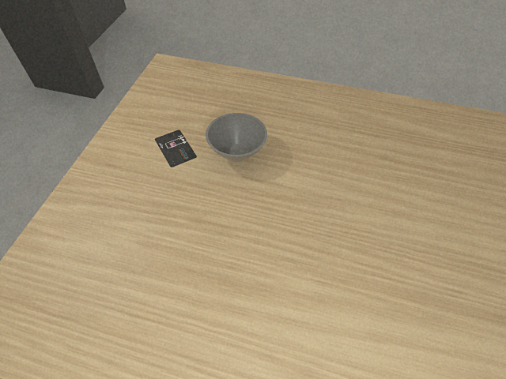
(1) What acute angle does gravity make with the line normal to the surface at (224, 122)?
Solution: 63°
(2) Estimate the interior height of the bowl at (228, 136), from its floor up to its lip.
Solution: 4.8 cm
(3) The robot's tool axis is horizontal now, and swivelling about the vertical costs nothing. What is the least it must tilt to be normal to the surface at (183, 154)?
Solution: 90°
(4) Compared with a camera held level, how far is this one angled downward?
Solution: 54°
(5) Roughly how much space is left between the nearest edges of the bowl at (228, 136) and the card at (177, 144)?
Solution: 4.4 cm
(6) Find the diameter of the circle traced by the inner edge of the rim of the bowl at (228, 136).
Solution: 10.2 cm
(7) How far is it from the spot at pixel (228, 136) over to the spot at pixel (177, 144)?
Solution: 10.1 cm
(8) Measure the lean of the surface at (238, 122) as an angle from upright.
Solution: 30°
